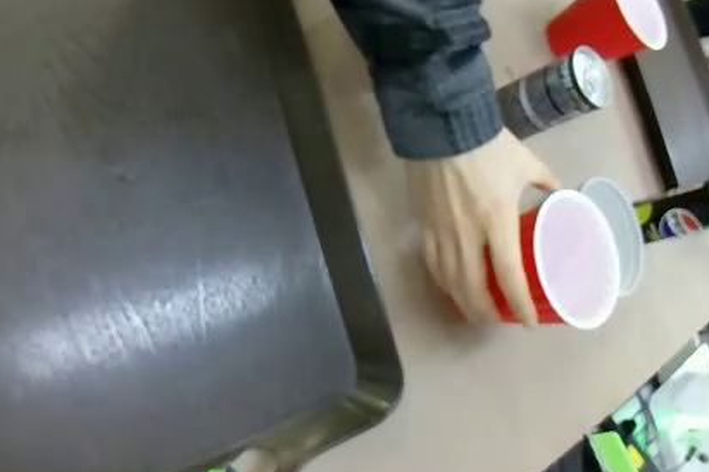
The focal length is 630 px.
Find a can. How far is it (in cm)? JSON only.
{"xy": [566, 88], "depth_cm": 49.2}
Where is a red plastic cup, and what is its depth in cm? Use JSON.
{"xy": [616, 18], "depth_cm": 58.4}
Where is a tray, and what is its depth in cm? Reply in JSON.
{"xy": [106, 173], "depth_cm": 34.9}
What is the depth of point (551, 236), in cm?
40.0
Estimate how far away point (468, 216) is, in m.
0.40
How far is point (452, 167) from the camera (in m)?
0.40
